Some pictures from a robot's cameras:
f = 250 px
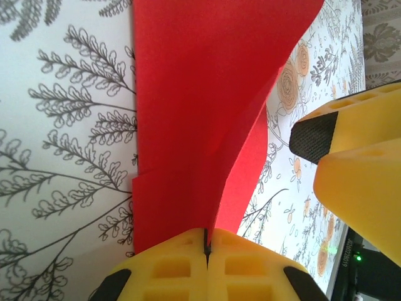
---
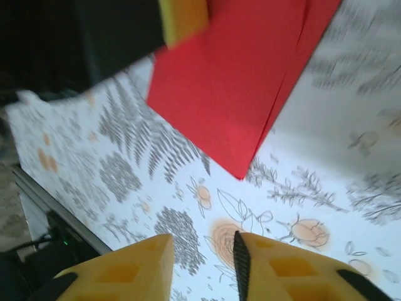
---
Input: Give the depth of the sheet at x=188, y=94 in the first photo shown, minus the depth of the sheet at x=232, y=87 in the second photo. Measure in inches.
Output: -1.7 inches
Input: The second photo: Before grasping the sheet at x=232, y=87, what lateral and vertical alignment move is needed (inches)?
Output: Right 0.6 inches / up 1.8 inches
